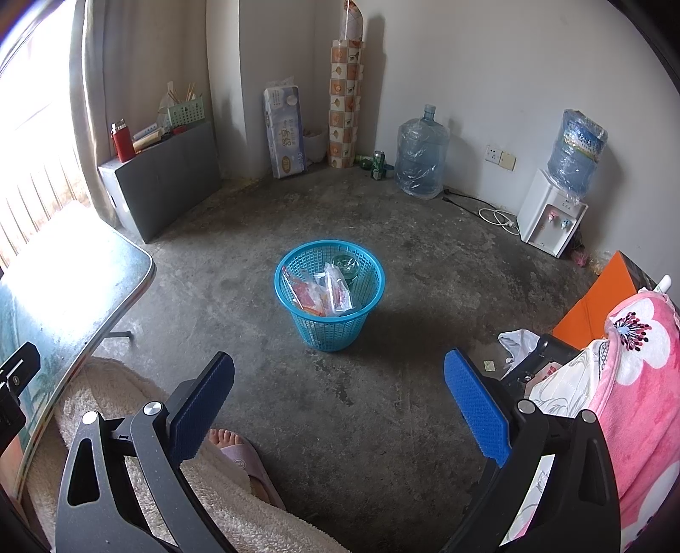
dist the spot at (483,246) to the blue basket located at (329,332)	34.4 in
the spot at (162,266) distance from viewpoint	36.2 in
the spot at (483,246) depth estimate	41.7 in
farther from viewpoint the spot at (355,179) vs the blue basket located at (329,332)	The spot at (355,179)
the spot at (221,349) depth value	27.6 in
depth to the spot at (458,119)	44.5 in
